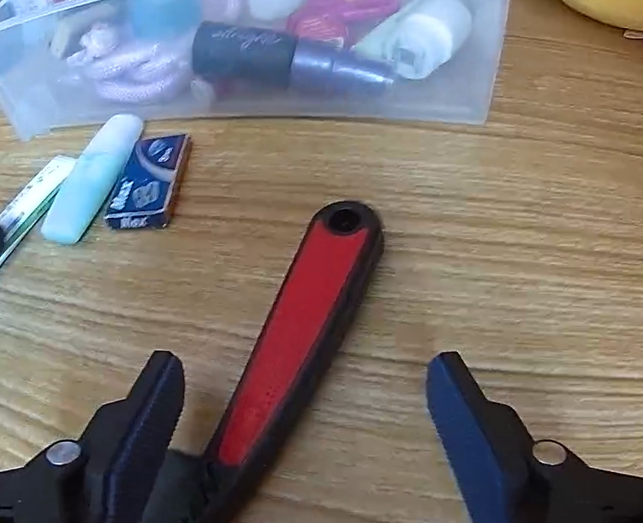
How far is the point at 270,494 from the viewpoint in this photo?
0.367 feet

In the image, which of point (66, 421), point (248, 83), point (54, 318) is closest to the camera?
point (66, 421)

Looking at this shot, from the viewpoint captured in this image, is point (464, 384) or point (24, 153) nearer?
point (464, 384)

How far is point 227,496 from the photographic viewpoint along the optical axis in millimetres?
103

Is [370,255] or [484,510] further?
[370,255]

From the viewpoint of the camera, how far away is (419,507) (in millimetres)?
106

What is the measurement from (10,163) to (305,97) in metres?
0.17

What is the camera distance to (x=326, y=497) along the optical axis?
0.11 m

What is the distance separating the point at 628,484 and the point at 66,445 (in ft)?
0.35

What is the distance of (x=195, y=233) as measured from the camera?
0.17m

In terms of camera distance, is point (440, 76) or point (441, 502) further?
point (440, 76)

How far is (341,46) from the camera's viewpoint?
0.17 metres

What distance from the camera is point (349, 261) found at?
0.450 feet

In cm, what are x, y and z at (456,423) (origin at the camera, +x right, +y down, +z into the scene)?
(2.9, 3.5, 9.3)

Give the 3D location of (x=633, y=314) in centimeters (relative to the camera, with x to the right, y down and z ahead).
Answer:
(10.5, 1.8, 12.9)

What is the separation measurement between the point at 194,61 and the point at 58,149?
0.321ft

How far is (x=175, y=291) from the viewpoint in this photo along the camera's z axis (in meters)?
0.15

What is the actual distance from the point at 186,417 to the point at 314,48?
14.0 cm

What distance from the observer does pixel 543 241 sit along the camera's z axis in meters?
0.15

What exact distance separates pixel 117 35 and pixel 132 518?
181 mm

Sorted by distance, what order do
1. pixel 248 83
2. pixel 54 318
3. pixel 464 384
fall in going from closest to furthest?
pixel 464 384
pixel 54 318
pixel 248 83

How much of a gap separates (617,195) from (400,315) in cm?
10.6

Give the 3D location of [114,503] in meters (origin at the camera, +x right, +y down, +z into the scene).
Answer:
(-0.035, 0.042, 0.066)
